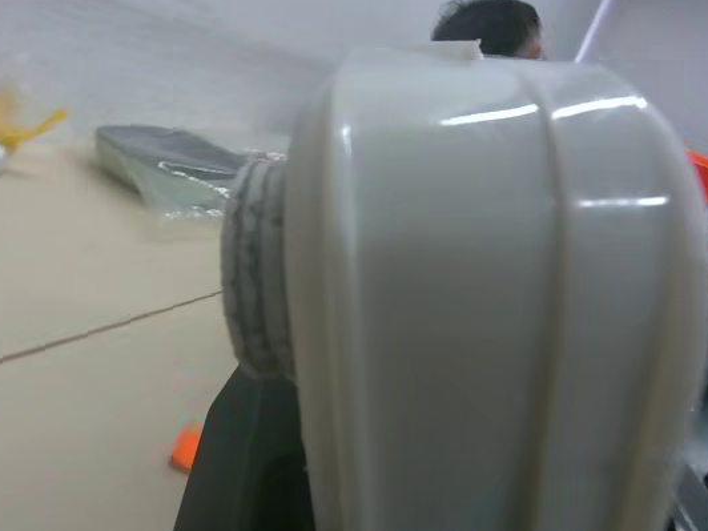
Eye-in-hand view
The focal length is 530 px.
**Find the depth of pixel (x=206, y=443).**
6.4 centimetres

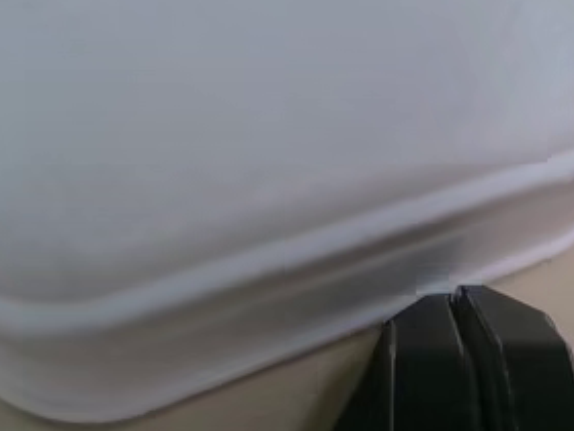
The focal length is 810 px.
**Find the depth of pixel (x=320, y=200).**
7.5 centimetres

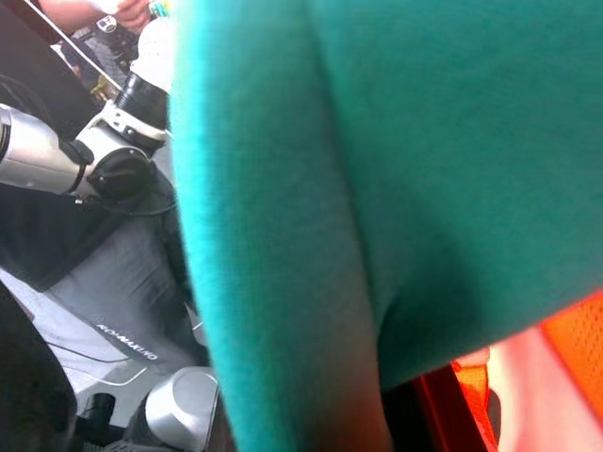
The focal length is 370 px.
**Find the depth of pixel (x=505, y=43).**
5.5 centimetres

